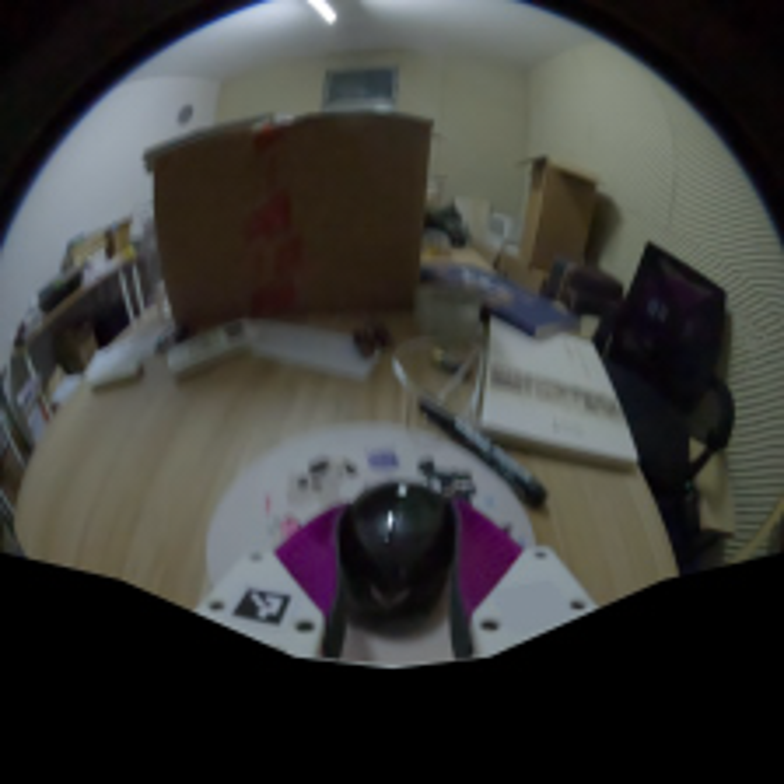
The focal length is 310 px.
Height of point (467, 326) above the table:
0.9 in
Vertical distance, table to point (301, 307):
0.6 in
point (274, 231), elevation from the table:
5.5 in
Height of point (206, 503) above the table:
0.0 in
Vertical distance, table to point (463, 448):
0.0 in
